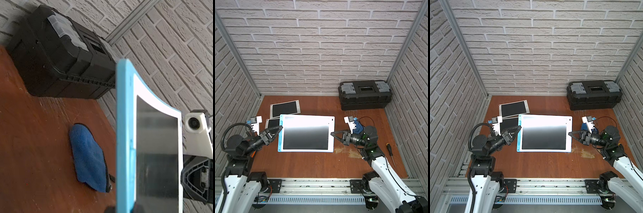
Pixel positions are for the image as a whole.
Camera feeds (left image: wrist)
Question: Length of the blue cloth located at column 88, row 156, in mm? Tell me briefly.
Answer: Best guess, 181 mm.

Question: the depth at the blue cloth located at column 88, row 156, in mm? Tell me briefly.
Answer: 567 mm, roughly.

